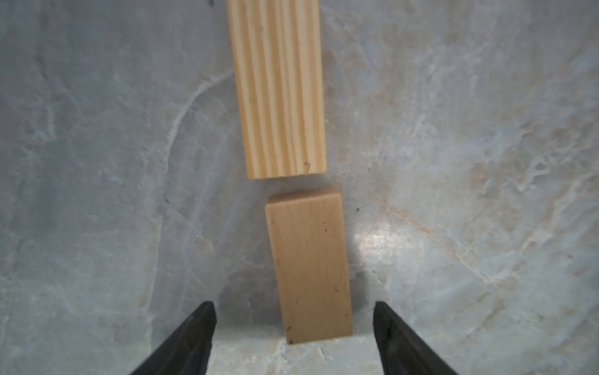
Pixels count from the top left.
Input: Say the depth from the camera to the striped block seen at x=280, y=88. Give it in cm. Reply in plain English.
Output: The z-distance from the camera to the striped block seen at x=280, y=88 is 6.9 cm.
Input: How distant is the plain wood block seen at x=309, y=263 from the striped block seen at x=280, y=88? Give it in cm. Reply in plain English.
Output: The plain wood block seen at x=309, y=263 lies at a distance from the striped block seen at x=280, y=88 of about 5.9 cm.
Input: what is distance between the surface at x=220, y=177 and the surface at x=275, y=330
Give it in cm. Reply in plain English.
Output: The distance from the surface at x=220, y=177 to the surface at x=275, y=330 is 7.3 cm.
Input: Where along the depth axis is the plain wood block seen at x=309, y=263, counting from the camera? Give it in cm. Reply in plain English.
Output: The z-distance from the camera to the plain wood block seen at x=309, y=263 is 8.0 cm.
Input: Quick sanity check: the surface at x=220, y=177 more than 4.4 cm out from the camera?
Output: yes
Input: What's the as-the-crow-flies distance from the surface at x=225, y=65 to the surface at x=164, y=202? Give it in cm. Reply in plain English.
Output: A string stretched from the surface at x=225, y=65 to the surface at x=164, y=202 would measure 5.7 cm.
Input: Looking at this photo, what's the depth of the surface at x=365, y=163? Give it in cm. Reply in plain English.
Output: The surface at x=365, y=163 appears at a camera distance of 8.7 cm.
